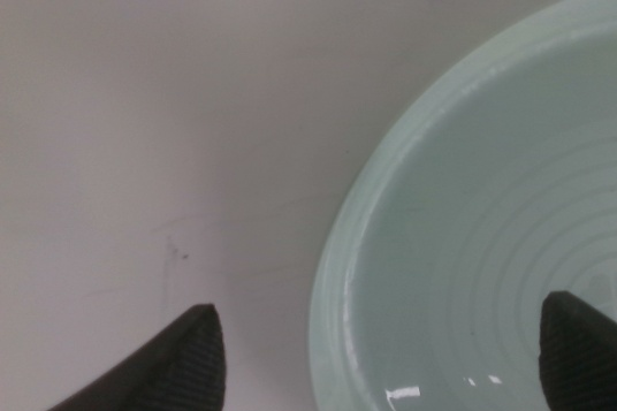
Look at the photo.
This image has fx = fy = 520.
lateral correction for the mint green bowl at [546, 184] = Right.
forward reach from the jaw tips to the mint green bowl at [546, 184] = 2.9 centimetres.
